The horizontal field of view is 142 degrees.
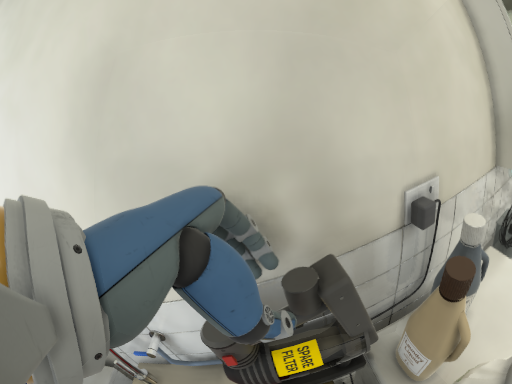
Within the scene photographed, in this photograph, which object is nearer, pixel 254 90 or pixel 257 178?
pixel 254 90

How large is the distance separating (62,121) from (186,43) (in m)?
0.256

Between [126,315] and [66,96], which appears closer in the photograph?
[126,315]

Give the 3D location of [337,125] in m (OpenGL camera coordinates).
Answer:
(0.119, 0.097, -0.275)

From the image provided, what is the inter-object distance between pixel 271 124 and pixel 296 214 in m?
0.138

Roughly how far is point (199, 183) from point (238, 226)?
97mm

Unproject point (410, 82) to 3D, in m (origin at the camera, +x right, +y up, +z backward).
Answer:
(0.276, 0.195, -0.258)

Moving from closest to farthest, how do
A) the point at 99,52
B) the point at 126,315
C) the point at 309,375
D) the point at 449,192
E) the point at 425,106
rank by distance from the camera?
1. the point at 126,315
2. the point at 99,52
3. the point at 425,106
4. the point at 309,375
5. the point at 449,192

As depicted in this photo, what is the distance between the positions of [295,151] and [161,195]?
20.6 cm

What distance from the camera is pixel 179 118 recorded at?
10.13 inches

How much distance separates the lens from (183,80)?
242 millimetres

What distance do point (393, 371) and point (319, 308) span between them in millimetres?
323

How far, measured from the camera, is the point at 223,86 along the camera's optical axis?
250mm

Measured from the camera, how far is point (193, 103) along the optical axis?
0.253 meters

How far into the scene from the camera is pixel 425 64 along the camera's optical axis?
24.7 centimetres

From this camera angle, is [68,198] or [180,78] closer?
[180,78]

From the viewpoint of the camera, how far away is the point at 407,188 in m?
0.314

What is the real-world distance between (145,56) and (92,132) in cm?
14.5

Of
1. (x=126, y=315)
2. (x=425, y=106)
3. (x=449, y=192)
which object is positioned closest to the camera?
(x=126, y=315)

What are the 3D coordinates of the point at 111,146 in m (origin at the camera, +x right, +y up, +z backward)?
(-0.222, 0.070, -0.257)

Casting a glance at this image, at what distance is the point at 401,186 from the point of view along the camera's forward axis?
0.312 metres

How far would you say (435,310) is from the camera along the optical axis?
18.9cm

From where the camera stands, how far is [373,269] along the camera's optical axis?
357 mm
